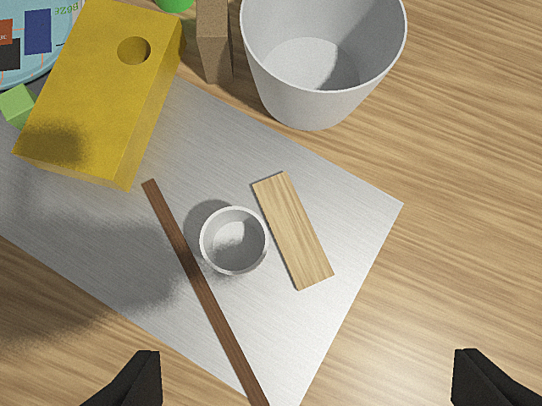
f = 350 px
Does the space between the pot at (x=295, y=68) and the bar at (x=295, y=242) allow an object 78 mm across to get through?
Nope

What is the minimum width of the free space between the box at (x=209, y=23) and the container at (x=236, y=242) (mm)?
Roughly 134 mm

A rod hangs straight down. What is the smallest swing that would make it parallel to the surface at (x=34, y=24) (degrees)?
Roughly 90°

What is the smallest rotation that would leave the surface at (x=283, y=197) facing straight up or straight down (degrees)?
Roughly 0°

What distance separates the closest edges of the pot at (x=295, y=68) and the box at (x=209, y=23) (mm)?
Roughly 13 mm

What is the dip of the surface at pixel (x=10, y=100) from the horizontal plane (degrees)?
Roughly 0°

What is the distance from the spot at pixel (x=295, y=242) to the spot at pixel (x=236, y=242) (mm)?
Roughly 49 mm

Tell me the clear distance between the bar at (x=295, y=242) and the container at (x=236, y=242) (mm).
Roughly 8 mm

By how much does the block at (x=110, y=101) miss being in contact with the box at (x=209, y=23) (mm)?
Roughly 21 mm

